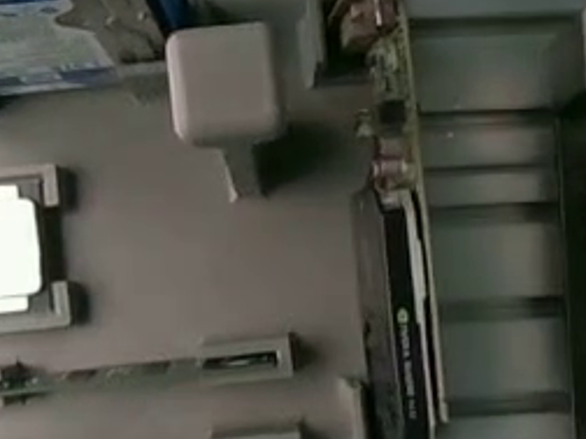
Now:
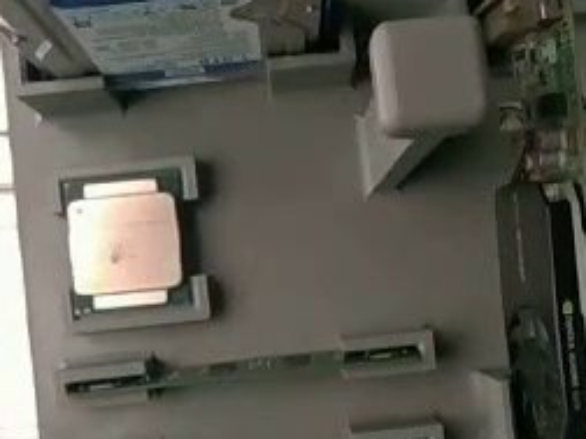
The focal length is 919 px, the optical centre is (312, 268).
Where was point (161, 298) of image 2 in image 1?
[21, 304]
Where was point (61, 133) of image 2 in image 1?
out of view
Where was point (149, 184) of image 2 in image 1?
[10, 191]
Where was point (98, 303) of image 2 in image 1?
out of view
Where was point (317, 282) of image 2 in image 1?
[182, 288]
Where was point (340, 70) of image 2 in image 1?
hidden
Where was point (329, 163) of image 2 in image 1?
[194, 169]
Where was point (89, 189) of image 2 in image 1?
out of view
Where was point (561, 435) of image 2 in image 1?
out of view
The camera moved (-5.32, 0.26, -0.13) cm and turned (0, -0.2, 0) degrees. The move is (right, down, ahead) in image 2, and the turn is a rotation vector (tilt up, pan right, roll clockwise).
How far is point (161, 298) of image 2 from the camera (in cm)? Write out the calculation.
Match in image 1: (21, 304)
Lens distortion: small
Without the rotation = (21, 304) rotated by (0, 0.2, 0) degrees = (25, 304)
Shift in x = 25 - 161 = -136 px
Pixels from centre = 25 - 312 = -287 px
Depth = (focal length × move right - pixels from centre × move ahead) / shift = (919 × (-5.32) - (-287) × (-0.13)) / (-136) = (-4889.08 - 37.31) / (-136) = -4926.39 / (-136) = 36.2 cm
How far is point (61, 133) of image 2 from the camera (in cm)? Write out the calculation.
Match in image 1: out of view, so can't triangulate
Depth by eye ≈ 37.3 cm
